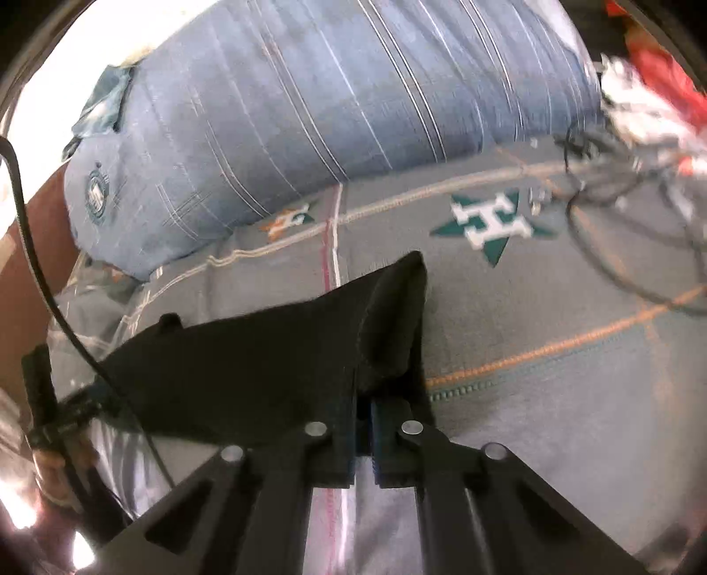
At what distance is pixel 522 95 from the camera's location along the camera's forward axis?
26.1cm

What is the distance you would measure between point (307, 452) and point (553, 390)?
14.8cm

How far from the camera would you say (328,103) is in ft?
1.00

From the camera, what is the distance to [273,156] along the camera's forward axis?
360 millimetres

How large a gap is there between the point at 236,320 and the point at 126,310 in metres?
0.49

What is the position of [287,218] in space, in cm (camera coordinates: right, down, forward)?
(-10.6, -12.5, 37.8)

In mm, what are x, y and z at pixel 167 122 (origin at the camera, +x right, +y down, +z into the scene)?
(-343, -322, 312)

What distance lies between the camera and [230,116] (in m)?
0.32

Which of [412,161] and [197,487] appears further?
[412,161]

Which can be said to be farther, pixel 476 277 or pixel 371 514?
pixel 476 277

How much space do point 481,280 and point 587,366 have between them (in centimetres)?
10.1

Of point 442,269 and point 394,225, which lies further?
point 394,225

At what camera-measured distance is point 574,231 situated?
6.97 inches

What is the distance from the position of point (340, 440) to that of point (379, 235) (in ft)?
0.69

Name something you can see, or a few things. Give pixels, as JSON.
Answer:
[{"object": "pants", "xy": [389, 319]}]

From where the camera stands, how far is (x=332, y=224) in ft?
0.98

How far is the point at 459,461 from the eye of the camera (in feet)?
0.21

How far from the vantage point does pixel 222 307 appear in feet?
0.93
